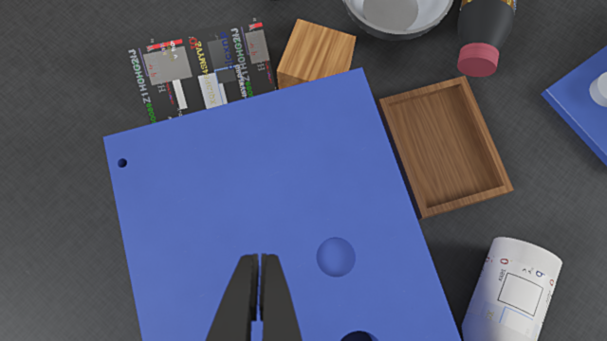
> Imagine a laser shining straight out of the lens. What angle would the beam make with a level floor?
75°.
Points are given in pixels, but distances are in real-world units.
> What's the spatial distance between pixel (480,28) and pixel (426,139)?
0.096 m.
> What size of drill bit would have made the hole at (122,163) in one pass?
0.006 m.
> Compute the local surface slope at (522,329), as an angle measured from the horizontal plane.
12°.
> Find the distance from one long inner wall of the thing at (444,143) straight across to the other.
0.063 m.
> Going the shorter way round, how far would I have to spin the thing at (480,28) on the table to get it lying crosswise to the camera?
75°.
